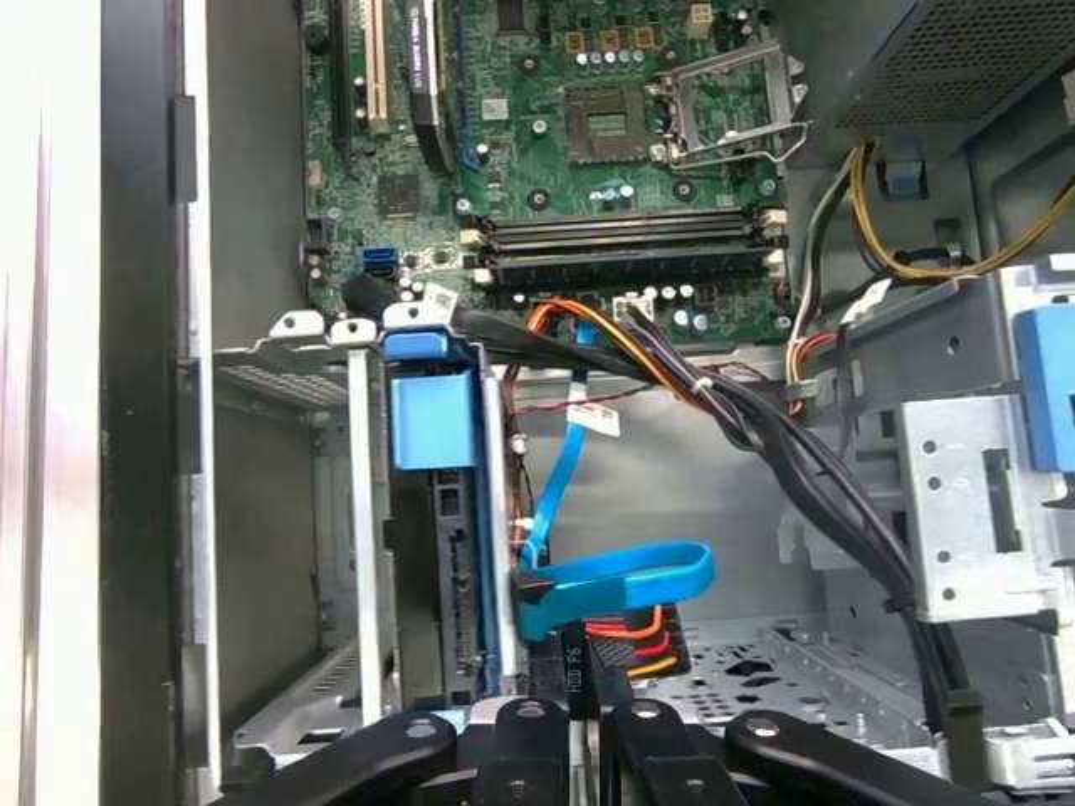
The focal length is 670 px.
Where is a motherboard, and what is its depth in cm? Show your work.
Pixel: (513, 151)
Edges: (308, 172), (780, 172)
Size in the image = 780 - 308 = 472 px
True size ~ 24.8 cm
Depth = focal length * true size / size in the image = 670 * 24.8 / 472 = 35.2 cm
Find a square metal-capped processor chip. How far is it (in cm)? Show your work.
Pixel: (607, 118)
Edges: (566, 125), (645, 125)
Size in the image = 645 - 566 = 79 px
True size ~ 4.1 cm
Depth = focal length * true size / size in the image = 670 * 4.1 / 79 = 34.8 cm
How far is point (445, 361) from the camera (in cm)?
20.0
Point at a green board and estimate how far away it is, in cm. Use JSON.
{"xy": [565, 130], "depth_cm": 35.1}
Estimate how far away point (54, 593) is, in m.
0.349
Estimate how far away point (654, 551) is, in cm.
20.9
